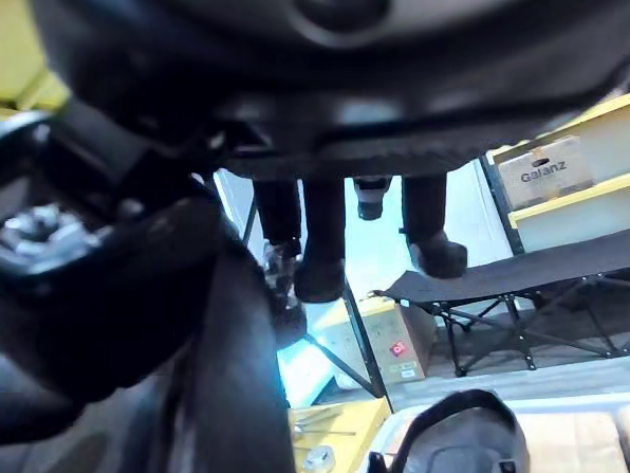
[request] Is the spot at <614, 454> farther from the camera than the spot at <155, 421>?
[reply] yes
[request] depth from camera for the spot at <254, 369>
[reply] Roughly 72 mm.
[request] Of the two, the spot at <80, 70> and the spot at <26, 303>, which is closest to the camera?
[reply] The nearer one is the spot at <80, 70>.
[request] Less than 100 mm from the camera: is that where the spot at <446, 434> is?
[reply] no
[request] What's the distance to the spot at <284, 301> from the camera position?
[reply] 105 mm.
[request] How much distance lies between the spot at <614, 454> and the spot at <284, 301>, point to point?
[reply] Roughly 332 mm in a straight line.
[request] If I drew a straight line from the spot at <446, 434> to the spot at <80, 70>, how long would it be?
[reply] I get 386 mm.
